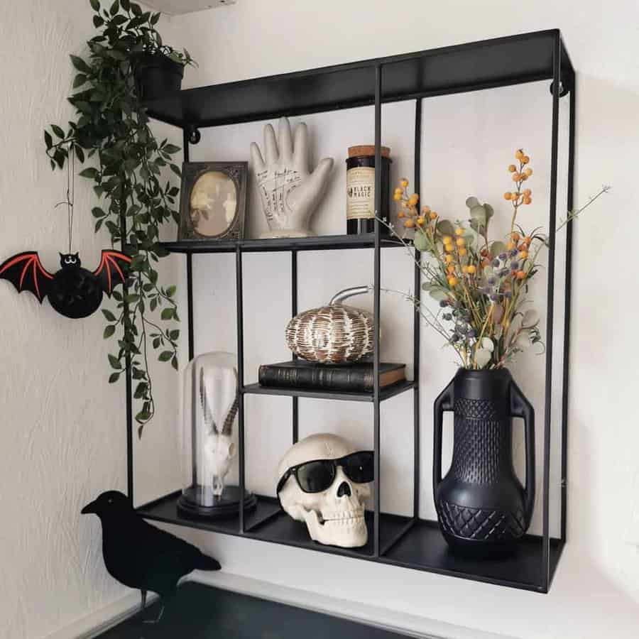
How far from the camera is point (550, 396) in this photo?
108 cm

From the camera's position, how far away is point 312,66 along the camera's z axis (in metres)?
1.48

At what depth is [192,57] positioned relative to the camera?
5.29ft

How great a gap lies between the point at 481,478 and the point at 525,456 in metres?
0.11

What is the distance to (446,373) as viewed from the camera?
1366 millimetres

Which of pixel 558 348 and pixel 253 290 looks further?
pixel 253 290

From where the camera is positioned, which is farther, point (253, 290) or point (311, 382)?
point (253, 290)

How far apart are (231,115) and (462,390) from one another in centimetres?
83

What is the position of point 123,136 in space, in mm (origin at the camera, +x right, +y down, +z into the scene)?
(-407, -381, 1382)

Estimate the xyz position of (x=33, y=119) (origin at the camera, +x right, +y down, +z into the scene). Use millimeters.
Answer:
(-549, -383, 1272)

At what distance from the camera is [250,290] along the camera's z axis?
1.57m

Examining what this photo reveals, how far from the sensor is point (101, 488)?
1.45 meters

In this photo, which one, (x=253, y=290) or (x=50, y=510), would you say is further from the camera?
(x=253, y=290)

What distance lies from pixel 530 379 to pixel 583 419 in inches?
4.7

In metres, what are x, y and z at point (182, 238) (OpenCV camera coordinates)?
(-0.31, -0.18, 1.50)

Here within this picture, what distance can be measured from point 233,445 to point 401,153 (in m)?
0.73

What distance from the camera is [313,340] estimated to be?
4.26ft

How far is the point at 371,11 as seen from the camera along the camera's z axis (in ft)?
4.63

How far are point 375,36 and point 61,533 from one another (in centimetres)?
122

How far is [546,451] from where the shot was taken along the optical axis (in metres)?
1.08

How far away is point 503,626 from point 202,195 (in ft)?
3.65
